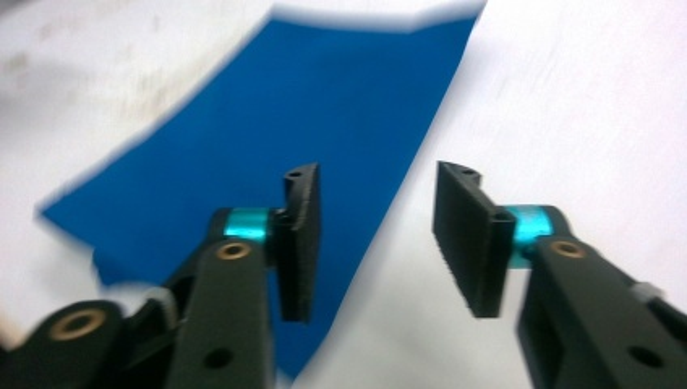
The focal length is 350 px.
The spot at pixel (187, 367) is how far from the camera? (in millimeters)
It's 47mm away.

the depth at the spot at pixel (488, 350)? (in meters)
It's about 0.121m away.

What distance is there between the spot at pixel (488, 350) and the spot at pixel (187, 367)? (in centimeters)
I'd say 10.7cm.

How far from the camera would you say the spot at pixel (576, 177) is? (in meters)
I'd estimate 0.153m.

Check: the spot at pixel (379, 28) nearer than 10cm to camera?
No.

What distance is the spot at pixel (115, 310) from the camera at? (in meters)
The spot at pixel (115, 310) sits about 0.057m away.

